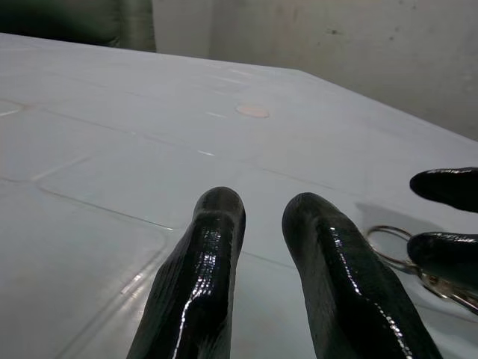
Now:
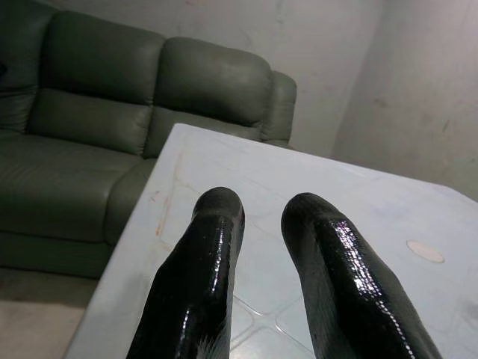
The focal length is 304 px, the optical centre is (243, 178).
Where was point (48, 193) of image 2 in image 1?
out of view
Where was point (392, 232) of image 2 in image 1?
[224, 101]
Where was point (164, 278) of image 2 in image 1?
on the gripper
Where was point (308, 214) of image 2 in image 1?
on the gripper
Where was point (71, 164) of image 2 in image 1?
out of view
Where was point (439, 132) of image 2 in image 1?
[291, 21]
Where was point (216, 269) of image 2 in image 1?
on the gripper
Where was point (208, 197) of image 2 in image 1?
on the gripper
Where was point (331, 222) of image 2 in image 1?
on the gripper
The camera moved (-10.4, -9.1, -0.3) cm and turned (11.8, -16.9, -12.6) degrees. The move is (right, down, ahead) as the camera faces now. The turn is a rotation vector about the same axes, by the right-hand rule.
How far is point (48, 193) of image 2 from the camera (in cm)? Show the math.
Same point in image 1: out of view, so can't triangulate
Depth ≈ 83.2 cm
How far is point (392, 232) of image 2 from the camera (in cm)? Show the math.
Same point in image 1: (224, 101)
Lens distortion: small
Without the rotation = (224, 101) rotated by (-11.8, 16.9, 12.6) degrees = (324, 171)
Parallax in x = 324 − 392 = -68 px
Pixels from centre = 324 − 243 = 81 px
Depth = (focal length × move right − pixels from centre × move ahead) ÷ parallax = (304 × (-10.4) − 81 × (-0.3)) ÷ (-68) = (-3161.6 − (-24.3)) ÷ (-68) = -3137.3 ÷ (-68) = 46.1 cm
